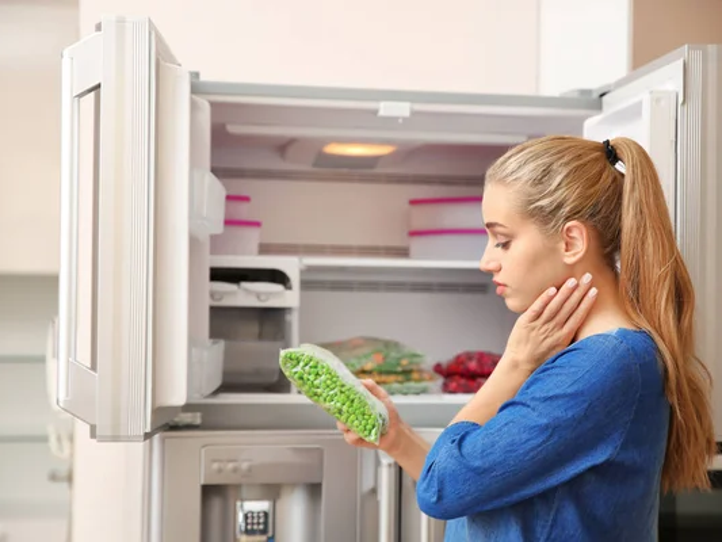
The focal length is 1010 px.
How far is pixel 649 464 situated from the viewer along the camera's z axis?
105 centimetres

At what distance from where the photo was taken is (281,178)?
88.7 inches

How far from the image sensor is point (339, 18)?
218 cm

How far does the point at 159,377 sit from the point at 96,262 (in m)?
0.19

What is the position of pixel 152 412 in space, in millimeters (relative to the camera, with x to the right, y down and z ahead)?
(-301, 205, 1458)

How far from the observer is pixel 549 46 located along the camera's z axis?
217 cm

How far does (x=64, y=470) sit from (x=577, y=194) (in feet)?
5.11

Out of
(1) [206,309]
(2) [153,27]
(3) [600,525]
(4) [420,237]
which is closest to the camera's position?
(3) [600,525]

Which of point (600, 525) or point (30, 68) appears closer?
point (600, 525)

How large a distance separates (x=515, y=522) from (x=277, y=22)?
1396mm

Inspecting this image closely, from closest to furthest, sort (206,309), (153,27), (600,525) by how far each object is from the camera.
1. (600,525)
2. (153,27)
3. (206,309)

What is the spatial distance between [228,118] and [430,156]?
597 millimetres

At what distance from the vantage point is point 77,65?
4.66 ft

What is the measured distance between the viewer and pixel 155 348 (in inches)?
58.2

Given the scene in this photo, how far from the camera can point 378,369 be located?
189cm

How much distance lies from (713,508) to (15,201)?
1557mm

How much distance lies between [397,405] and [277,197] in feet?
2.19

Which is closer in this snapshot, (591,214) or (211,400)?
(591,214)

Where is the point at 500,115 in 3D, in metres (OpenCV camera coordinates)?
(0.25, -0.28, 1.82)

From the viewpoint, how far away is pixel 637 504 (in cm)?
106

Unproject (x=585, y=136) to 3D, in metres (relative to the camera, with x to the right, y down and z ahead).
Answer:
(0.39, -0.23, 1.76)

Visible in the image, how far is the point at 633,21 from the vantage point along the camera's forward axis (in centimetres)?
196

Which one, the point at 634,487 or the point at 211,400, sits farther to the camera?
the point at 211,400
